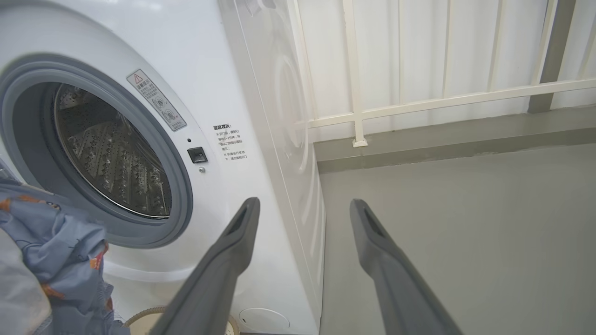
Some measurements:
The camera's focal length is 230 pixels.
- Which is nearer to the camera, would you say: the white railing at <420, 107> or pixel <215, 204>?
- pixel <215, 204>
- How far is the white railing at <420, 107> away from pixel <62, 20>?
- It comes to 1.113 m.
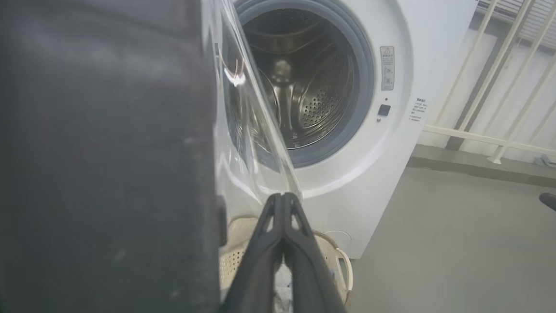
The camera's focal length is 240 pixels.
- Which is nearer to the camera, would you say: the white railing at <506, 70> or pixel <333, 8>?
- pixel <333, 8>
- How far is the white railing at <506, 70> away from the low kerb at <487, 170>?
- It comes to 0.544 m.
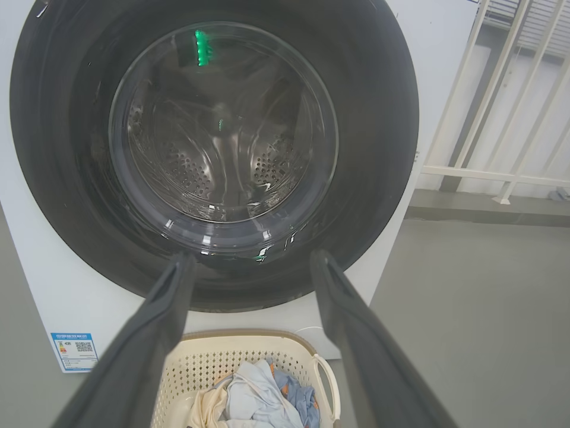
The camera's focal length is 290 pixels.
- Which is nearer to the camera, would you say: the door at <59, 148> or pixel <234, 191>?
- the door at <59, 148>
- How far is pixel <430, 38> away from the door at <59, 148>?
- It comes to 0.453 m.
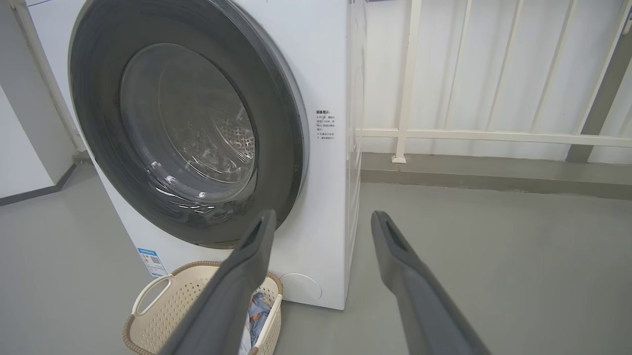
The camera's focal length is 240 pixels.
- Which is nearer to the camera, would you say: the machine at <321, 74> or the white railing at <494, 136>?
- the machine
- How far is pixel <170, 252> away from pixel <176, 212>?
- It comes to 0.179 m.
